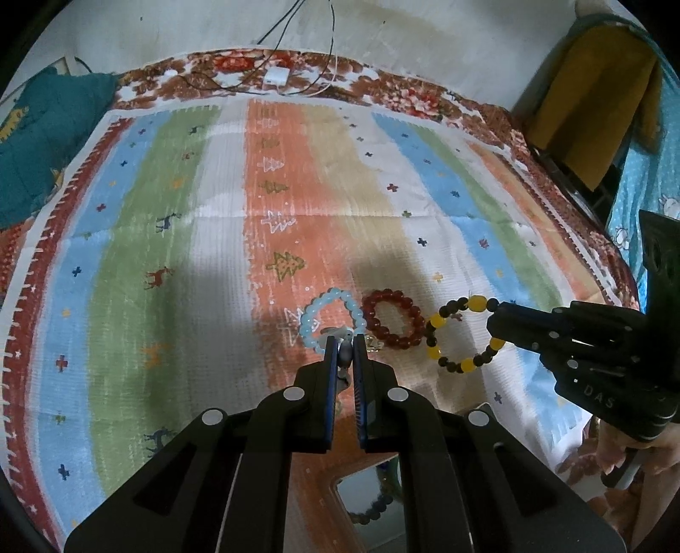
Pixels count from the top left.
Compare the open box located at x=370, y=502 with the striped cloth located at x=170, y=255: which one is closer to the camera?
The open box

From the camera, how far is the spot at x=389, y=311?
11.0 inches

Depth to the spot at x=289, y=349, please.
8.9 inches

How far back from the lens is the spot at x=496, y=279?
14.3 inches

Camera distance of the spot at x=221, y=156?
13.8 inches

